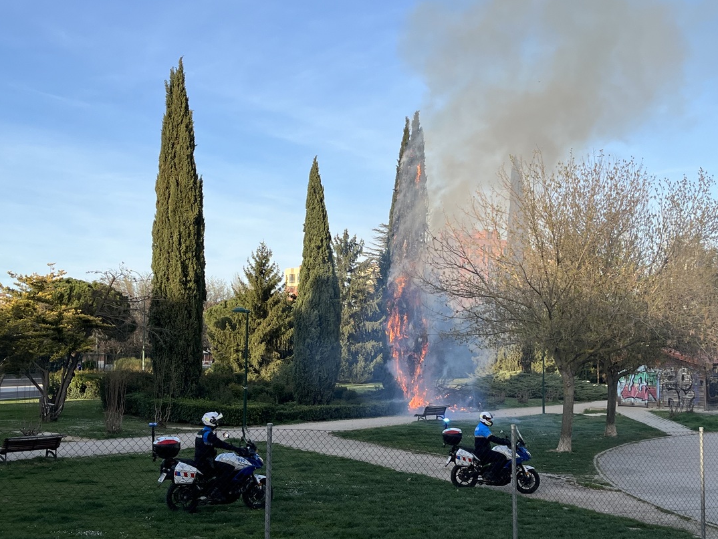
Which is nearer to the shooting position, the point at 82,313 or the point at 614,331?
the point at 614,331

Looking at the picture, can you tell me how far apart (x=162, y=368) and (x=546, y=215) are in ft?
53.7

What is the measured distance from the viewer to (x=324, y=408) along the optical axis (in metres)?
28.1

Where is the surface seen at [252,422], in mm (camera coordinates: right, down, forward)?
(-3812, 5461, 25102)

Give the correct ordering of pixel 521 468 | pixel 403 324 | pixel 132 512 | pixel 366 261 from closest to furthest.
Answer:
pixel 132 512 → pixel 521 468 → pixel 403 324 → pixel 366 261

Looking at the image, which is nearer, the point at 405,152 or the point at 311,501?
the point at 311,501

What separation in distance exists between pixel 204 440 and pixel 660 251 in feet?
50.4

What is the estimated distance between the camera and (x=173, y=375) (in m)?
26.6

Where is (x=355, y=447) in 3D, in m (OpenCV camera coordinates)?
(-0.08, 4.90, 19.29)

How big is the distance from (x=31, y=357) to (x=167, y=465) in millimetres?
15967

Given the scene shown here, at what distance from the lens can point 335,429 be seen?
78.2ft

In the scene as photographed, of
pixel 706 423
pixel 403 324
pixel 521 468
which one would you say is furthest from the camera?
pixel 403 324

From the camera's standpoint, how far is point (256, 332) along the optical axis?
40.6m

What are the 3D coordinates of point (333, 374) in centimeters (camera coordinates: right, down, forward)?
(-110, 461, 3074)

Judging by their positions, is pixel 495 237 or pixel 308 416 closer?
pixel 495 237

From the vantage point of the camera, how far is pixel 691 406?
36414 millimetres

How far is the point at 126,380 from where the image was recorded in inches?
1084

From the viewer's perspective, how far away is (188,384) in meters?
28.4

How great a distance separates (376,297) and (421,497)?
3930 cm

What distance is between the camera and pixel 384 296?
1842 inches

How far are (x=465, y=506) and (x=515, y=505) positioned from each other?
15.8 ft

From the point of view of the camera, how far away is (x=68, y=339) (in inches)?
918

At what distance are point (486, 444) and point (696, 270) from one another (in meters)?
10.7
